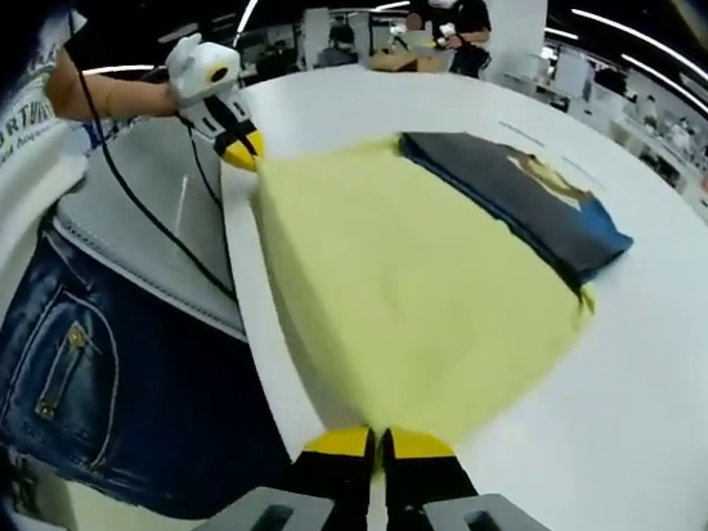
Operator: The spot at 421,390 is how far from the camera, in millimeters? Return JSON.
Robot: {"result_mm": 138}
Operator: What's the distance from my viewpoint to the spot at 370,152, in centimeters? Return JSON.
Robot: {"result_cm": 35.3}
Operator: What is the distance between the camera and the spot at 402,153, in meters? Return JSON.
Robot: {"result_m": 0.348}
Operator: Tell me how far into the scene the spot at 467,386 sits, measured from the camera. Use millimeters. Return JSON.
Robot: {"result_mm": 138}
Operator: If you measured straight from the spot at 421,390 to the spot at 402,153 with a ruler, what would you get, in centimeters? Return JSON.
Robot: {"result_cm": 30.9}
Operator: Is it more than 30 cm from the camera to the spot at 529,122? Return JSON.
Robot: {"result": true}
